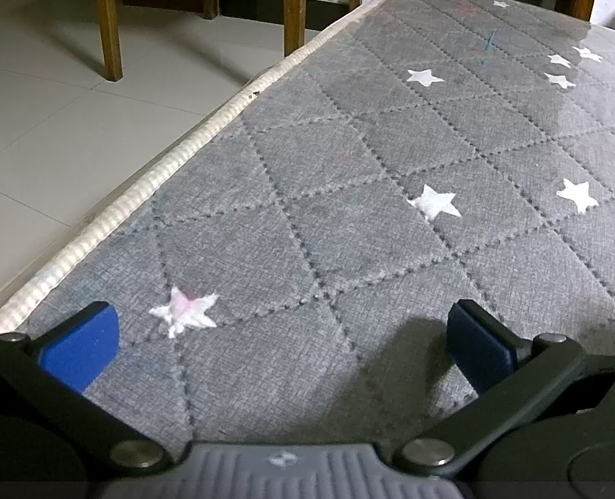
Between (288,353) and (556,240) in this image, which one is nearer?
(288,353)

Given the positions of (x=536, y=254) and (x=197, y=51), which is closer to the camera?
(x=536, y=254)

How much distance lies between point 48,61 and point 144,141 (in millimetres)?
838

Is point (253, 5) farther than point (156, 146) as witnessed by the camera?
Yes

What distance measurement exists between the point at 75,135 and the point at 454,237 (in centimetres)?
145.7

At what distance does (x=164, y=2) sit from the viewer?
2203 mm

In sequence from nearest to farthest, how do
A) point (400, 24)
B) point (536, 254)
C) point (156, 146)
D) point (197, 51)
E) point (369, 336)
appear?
1. point (369, 336)
2. point (536, 254)
3. point (400, 24)
4. point (156, 146)
5. point (197, 51)

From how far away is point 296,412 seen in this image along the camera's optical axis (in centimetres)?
13.7

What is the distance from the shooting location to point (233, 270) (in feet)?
0.573

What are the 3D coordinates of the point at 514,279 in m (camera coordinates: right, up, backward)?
(0.076, -0.013, -0.175)

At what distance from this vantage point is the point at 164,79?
166.1 centimetres

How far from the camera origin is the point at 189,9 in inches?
85.47

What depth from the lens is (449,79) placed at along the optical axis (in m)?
0.290

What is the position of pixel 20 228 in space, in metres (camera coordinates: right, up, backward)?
(-0.700, 0.037, -1.093)

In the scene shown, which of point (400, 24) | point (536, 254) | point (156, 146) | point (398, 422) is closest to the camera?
point (398, 422)

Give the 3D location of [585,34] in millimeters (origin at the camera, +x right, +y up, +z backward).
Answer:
(265, 192, -390)

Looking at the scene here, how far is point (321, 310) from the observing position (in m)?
0.164

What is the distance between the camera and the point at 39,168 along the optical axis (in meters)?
1.259

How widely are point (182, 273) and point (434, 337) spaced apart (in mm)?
88

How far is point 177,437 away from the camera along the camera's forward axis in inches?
5.04

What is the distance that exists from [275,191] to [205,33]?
6.627ft

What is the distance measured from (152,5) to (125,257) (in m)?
2.498

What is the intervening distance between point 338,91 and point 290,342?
0.166 m
